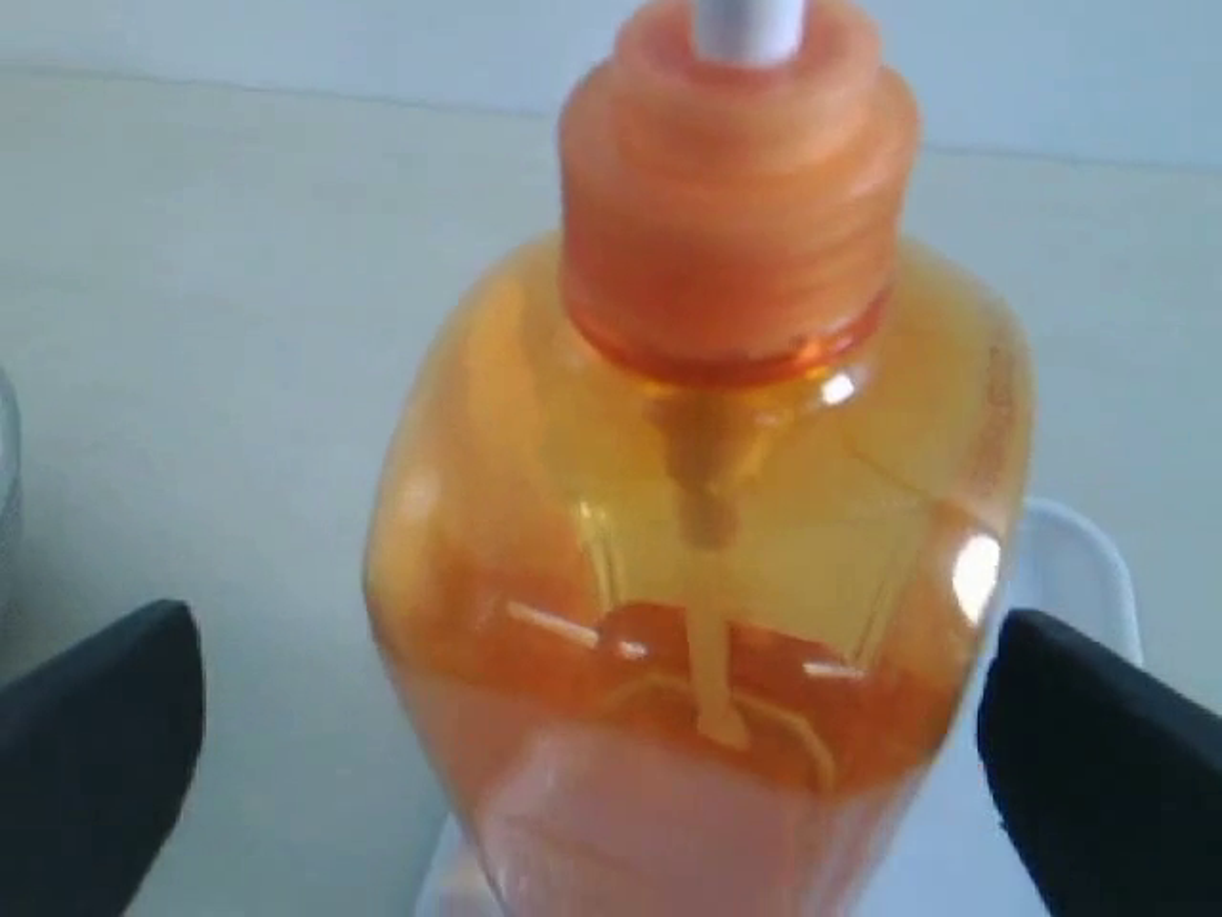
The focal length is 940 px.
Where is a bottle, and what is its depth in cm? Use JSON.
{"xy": [707, 469], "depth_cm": 36.4}
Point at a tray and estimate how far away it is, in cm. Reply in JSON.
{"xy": [951, 864], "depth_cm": 26.6}
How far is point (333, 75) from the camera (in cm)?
55.7
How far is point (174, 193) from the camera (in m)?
0.529
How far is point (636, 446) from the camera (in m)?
0.373
